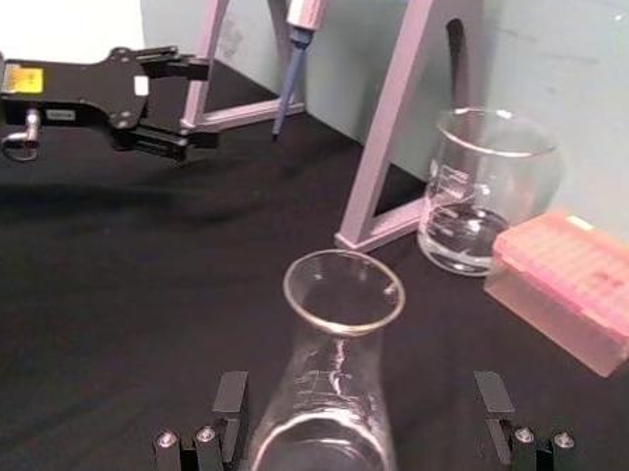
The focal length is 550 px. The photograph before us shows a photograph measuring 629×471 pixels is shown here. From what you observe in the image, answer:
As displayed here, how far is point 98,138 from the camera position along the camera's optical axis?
0.61m

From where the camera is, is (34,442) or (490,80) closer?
(34,442)

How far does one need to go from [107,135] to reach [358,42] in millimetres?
325

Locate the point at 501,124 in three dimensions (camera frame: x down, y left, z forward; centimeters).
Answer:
(-9.4, -15.8, 45.6)

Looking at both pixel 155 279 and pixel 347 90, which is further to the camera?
pixel 347 90

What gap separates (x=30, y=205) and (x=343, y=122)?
0.36 meters

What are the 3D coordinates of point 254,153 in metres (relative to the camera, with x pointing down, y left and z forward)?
(-0.091, 0.065, 0.611)

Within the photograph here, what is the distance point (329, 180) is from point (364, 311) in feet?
1.19

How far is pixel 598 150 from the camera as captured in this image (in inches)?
16.82

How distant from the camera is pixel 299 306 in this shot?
0.21m

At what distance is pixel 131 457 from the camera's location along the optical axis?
11.87 inches

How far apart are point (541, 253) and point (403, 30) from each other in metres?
0.19

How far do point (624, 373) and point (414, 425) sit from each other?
16.1 centimetres

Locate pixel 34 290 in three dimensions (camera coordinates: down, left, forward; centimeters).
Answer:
(3.9, 20.1, 40.4)

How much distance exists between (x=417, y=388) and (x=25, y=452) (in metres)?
0.23

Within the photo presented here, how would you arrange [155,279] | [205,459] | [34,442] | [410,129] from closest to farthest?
[205,459] < [34,442] < [155,279] < [410,129]

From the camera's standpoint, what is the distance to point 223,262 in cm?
44.6

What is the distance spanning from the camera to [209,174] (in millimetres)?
563

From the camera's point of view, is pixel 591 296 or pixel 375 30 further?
pixel 375 30

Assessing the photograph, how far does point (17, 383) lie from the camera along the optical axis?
33.6cm

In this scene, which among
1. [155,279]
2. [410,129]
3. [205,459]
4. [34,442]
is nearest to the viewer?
[205,459]

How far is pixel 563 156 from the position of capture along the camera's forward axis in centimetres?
45.3

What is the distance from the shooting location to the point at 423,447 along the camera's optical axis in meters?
0.32
